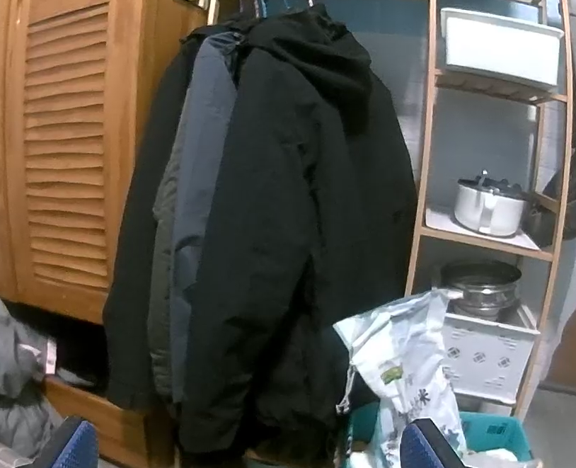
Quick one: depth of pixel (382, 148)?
0.901 m.
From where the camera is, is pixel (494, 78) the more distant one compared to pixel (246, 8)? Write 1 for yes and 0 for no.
0
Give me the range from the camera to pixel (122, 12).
0.701 m.
